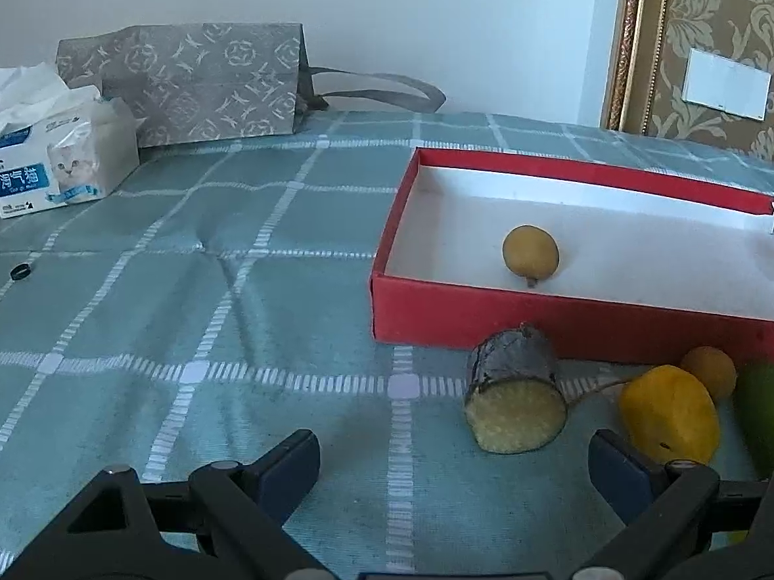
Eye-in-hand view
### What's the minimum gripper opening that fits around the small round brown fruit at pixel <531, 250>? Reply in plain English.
1.2 inches

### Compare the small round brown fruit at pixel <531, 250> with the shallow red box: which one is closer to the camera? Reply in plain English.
It's the small round brown fruit.

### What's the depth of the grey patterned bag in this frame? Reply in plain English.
Around 16.0 inches.

